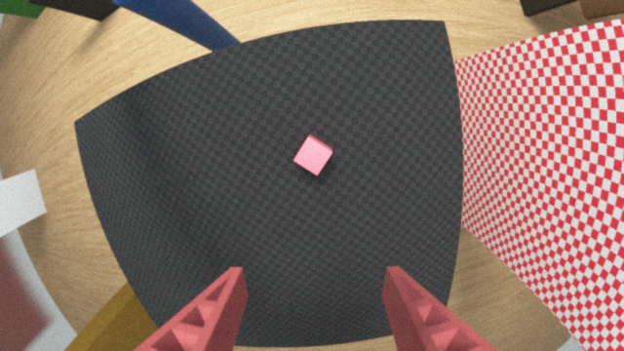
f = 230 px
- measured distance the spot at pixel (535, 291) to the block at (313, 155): 66.0cm.
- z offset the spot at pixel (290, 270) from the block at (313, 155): 8.4cm.
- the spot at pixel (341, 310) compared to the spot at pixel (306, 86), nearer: The spot at pixel (306, 86).
